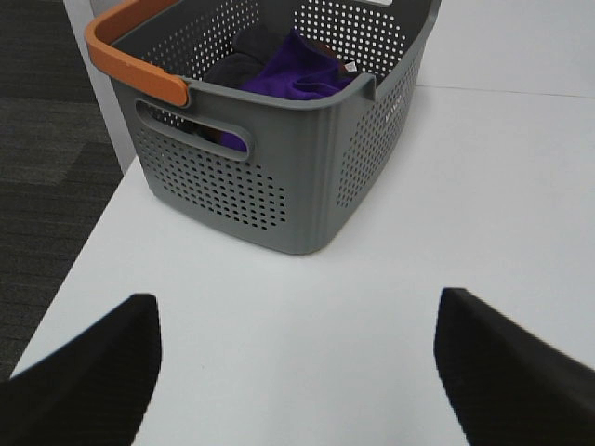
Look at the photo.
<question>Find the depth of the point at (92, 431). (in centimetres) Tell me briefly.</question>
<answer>The depth of the point at (92, 431) is 8.3 cm.</answer>
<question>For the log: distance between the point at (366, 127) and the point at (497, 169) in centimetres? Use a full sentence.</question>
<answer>As the crow flies, the point at (366, 127) to the point at (497, 169) is 23.6 cm.</answer>
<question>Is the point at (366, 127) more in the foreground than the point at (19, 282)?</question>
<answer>Yes.</answer>
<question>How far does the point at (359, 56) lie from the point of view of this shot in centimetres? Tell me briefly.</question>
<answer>The depth at the point at (359, 56) is 67.5 cm.</answer>
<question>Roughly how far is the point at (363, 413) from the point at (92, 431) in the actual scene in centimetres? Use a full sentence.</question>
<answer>Measured in 3D, the distance from the point at (363, 413) to the point at (92, 431) is 32.2 cm.</answer>
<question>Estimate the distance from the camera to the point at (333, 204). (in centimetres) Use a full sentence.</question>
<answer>The distance from the camera to the point at (333, 204) is 43.7 cm.</answer>
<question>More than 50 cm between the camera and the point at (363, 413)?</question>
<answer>No.</answer>
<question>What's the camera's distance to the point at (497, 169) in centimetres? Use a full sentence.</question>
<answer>The distance from the camera to the point at (497, 169) comes out to 57.3 cm.</answer>
